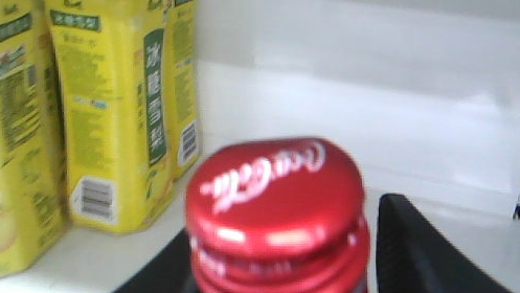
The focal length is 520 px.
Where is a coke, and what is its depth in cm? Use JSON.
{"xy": [274, 194], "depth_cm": 7.8}
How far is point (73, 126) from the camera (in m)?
0.32
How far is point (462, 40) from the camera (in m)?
0.37
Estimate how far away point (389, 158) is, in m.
0.42
